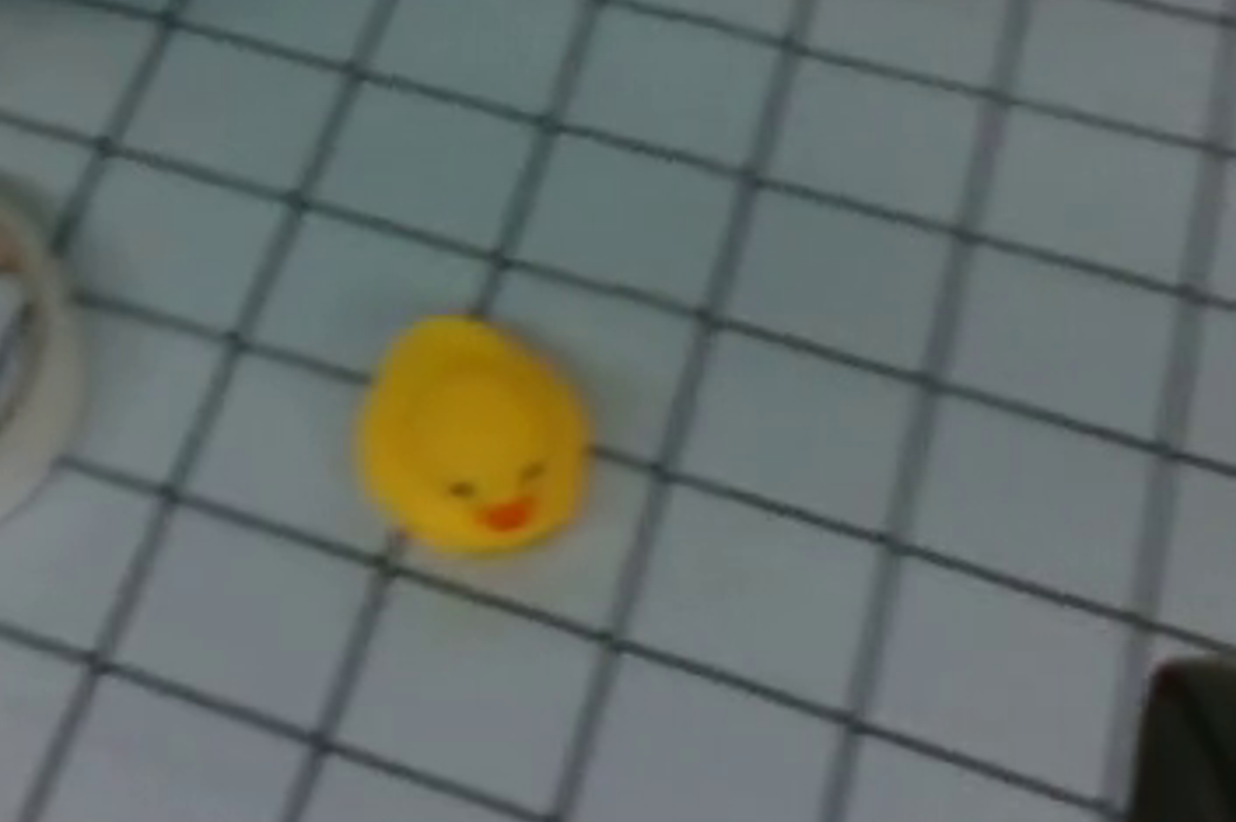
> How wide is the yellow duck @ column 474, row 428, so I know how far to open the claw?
4.7 centimeters
